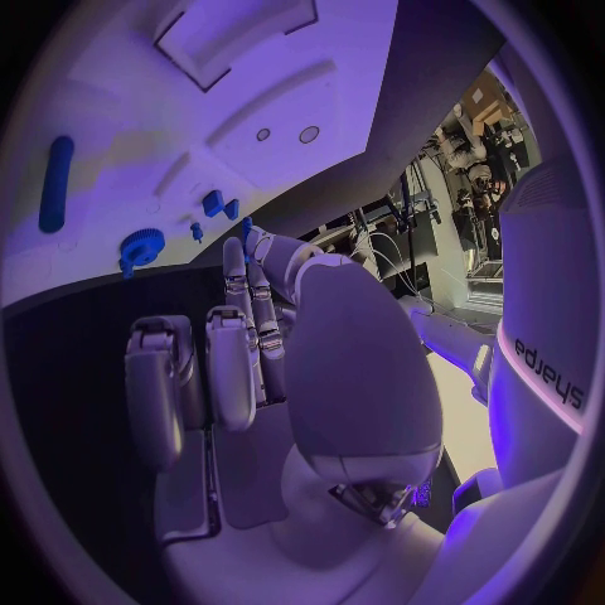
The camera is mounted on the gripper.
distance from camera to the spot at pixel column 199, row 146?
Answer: 10.1 cm.
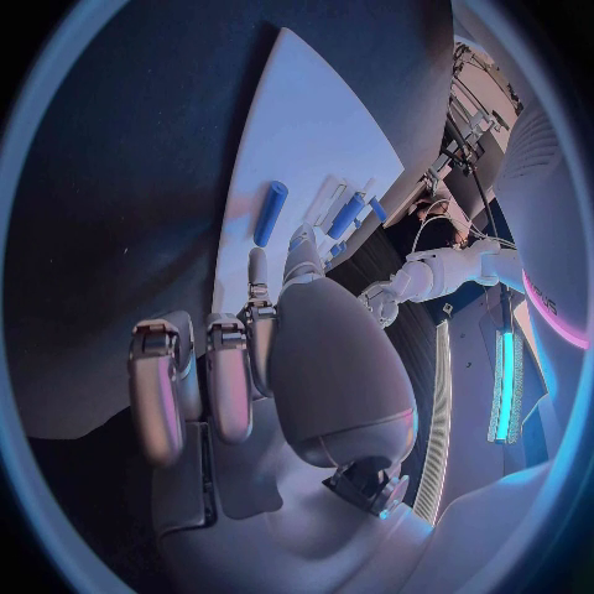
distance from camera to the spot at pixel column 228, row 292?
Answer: 19.7 cm.
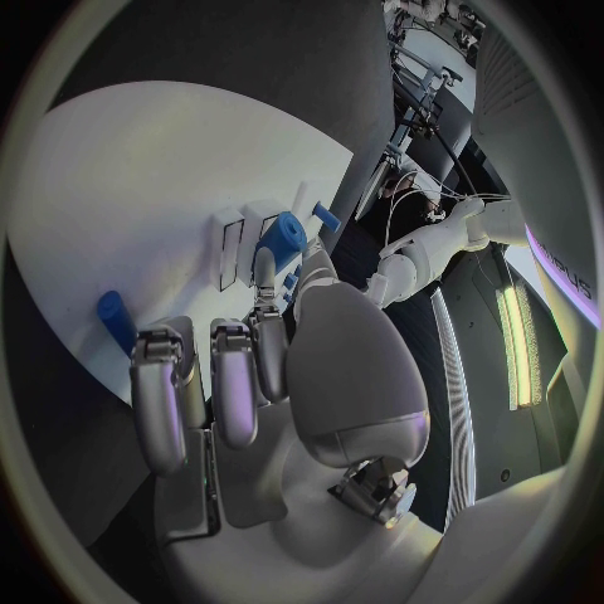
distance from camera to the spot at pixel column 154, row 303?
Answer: 8.9 cm.
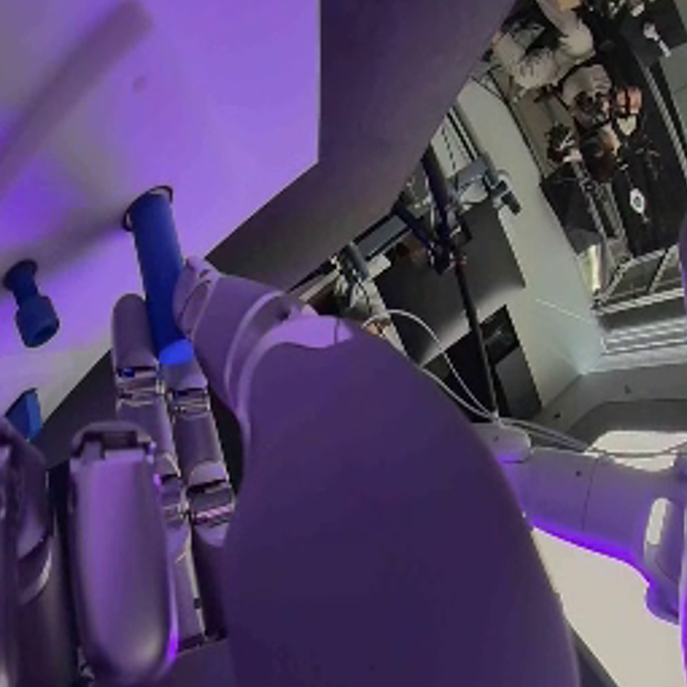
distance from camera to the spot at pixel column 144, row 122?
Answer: 8.6 cm.
